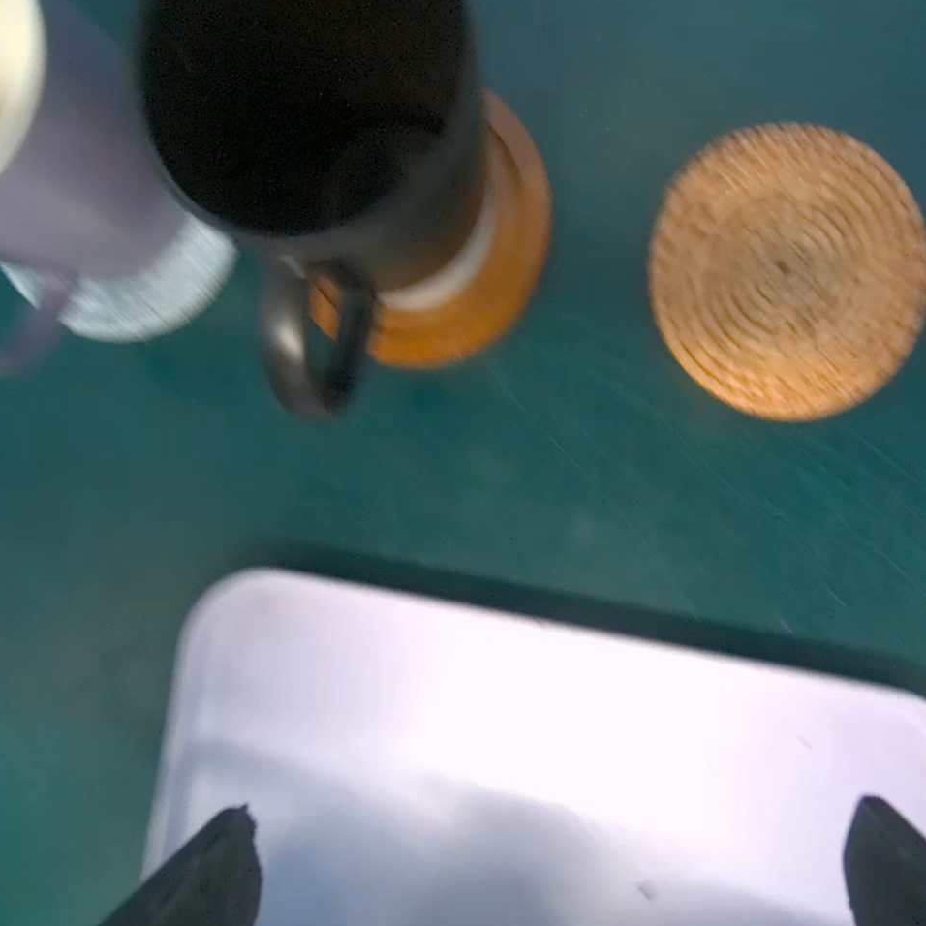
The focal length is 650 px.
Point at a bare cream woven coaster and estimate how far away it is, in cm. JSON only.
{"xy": [787, 249], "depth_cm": 25.7}
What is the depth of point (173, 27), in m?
0.167
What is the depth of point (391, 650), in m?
0.264
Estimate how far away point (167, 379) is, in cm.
27.4
